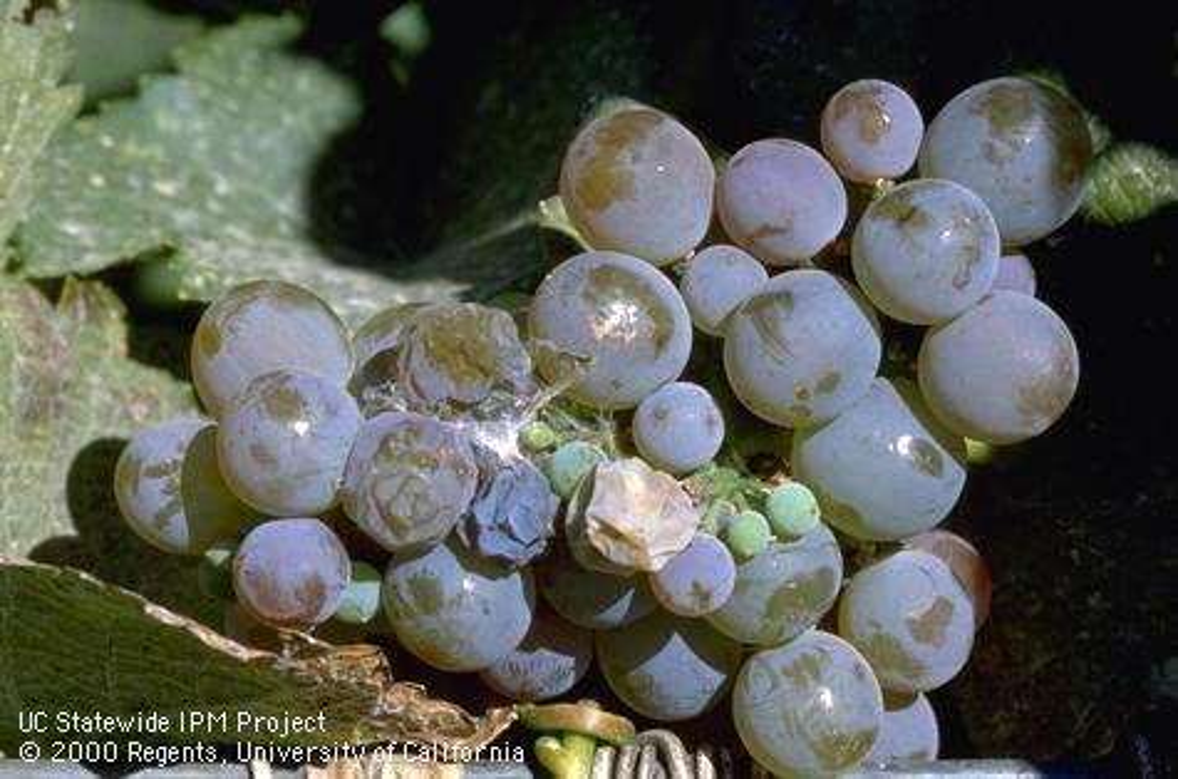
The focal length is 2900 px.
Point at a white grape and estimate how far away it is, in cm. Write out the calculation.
Location: (1013, 155)
Edge pixels: (946, 105), (1082, 202)
Apparent span = √((1082 - 946)² + (202 - 105)²) = 167 px
Physical span ≈ 1.5 cm
Distance from the camera = focal length · physical span / apparent span = 2900 · 1.5 / 167 = 26.0 cm
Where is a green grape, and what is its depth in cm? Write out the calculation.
Location: (266, 341)
Edge pixels: (192, 356), (343, 326)
Apparent span = √((343 - 192)² + (356 - 326)²) = 154 px
Physical span ≈ 1.4 cm
Distance from the camera = focal length · physical span / apparent span = 2900 · 1.4 / 154 = 26.4 cm
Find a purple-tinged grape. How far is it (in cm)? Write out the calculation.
Location: (611, 328)
Edge pixels: (544, 279), (678, 375)
Apparent span = √((678 - 544)² + (375 - 279)²) = 165 px
Physical span ≈ 1.4 cm
Distance from the camera = focal length · physical span / apparent span = 2900 · 1.4 / 165 = 24.6 cm
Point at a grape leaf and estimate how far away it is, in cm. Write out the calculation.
Location: (212, 179)
Edge pixels: (43, 189), (455, 284)
Apparent span = √((455 - 43)² + (284 - 189)²) = 423 px
Physical span ≈ 5.1 cm
Distance from the camera = focal length · physical span / apparent span = 2900 · 5.1 / 423 = 35.0 cm
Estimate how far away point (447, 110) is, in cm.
36.8
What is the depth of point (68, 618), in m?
0.26
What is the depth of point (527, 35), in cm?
35.2
